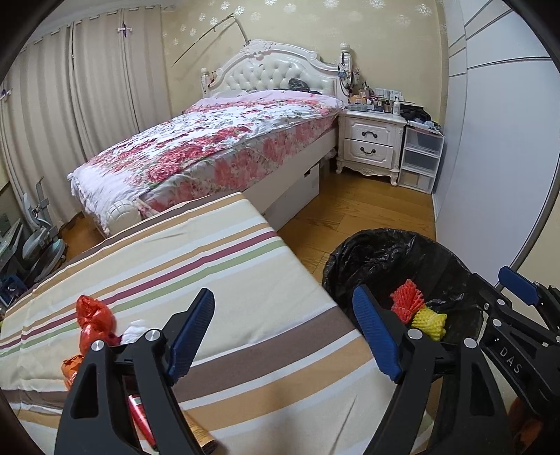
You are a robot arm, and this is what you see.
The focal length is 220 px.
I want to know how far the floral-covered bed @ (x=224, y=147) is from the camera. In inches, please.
26.8 inches.

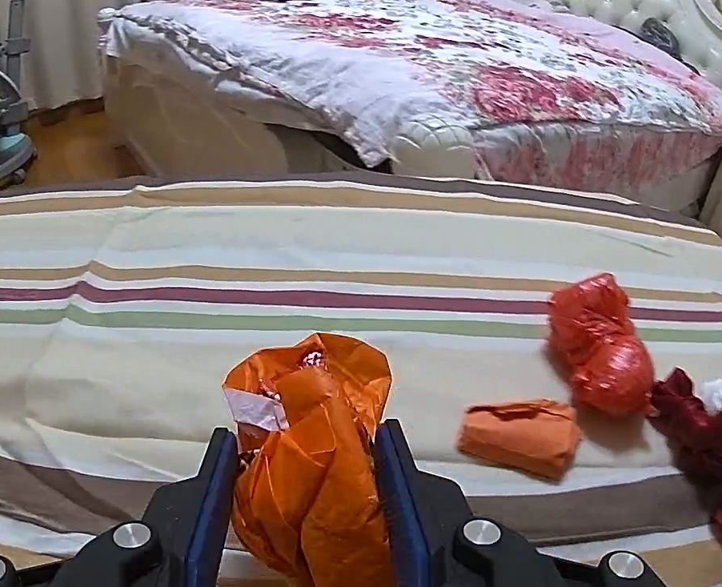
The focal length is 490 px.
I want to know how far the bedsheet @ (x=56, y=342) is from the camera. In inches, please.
8.5 inches.

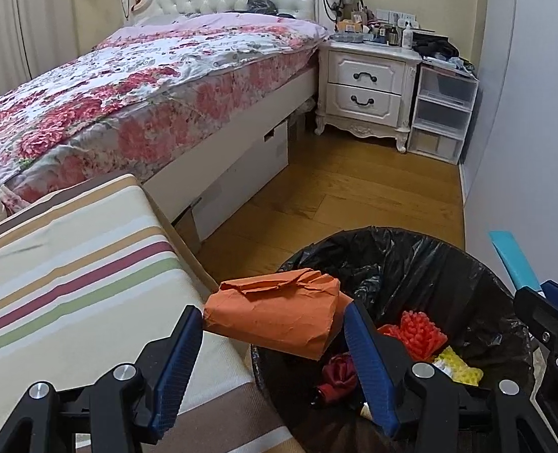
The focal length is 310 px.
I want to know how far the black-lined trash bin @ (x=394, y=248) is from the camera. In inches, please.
12.9 inches.

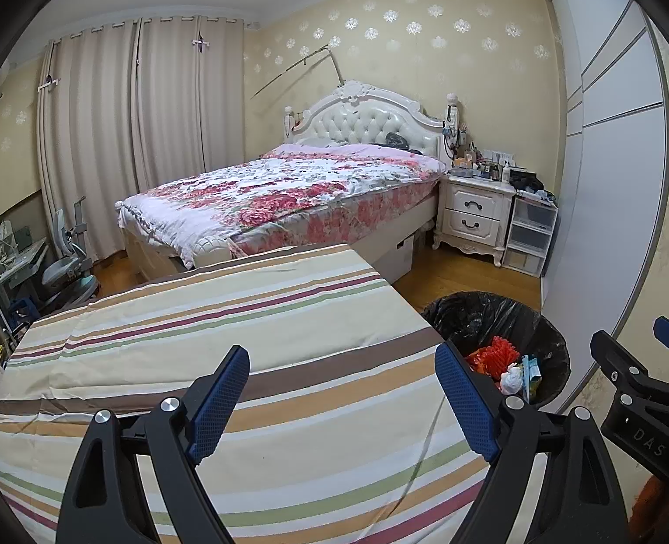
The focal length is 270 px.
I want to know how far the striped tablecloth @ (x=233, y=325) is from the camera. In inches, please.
12.4 inches.

